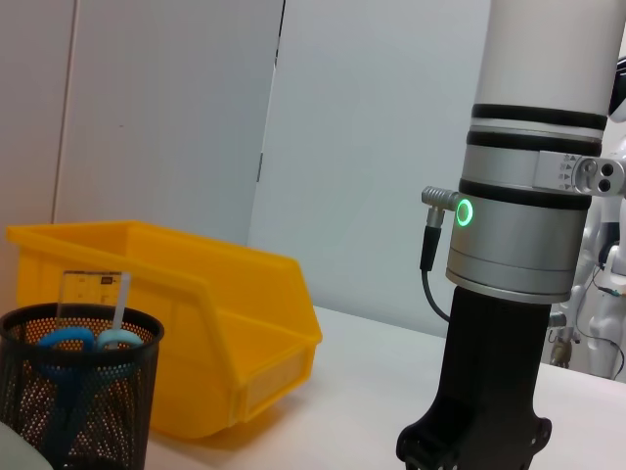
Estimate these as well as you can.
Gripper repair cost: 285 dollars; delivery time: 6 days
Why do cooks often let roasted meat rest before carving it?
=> Resting helps the meat keep more of its juices when it is cut.
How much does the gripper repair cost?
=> 285 dollars
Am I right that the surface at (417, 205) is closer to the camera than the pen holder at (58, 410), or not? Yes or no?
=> no
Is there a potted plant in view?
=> No, there is no potted plant in view.
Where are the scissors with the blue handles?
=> In the black mesh cup
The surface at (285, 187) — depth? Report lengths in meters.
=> 0.884
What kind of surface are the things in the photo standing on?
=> They are standing on a plain white tabletop.
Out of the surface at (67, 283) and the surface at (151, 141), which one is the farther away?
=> surface at (151, 141)
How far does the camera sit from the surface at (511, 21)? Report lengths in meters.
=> 0.251
